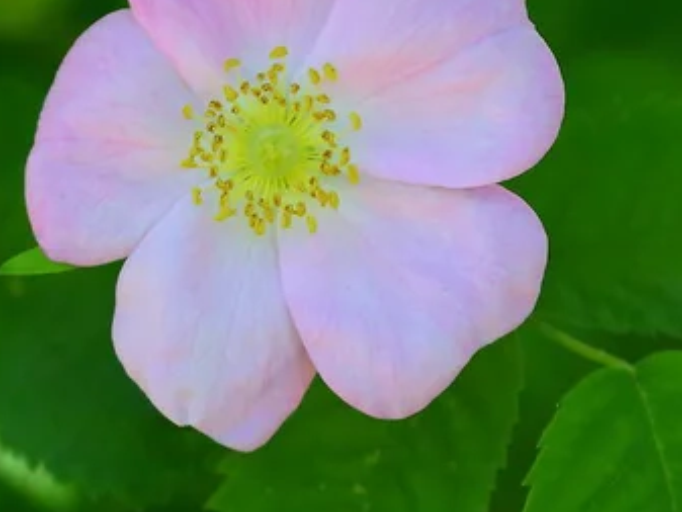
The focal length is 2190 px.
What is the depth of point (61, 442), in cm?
19.7
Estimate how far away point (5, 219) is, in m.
0.205
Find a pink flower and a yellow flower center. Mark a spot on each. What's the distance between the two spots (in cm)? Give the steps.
Pink flower: at (298, 152), depth ~ 18.1 cm
Yellow flower center: at (272, 148), depth ~ 17.9 cm
Offset across the image ~ 0.2 cm
Depth offset = 18.1 - 17.9 = 0.2 cm
Distance = sqrt(offset across the image**2 + depth offset**2) = sqrt(0.2**2 + 0.2**2) = 0.3 cm
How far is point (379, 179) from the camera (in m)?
0.180
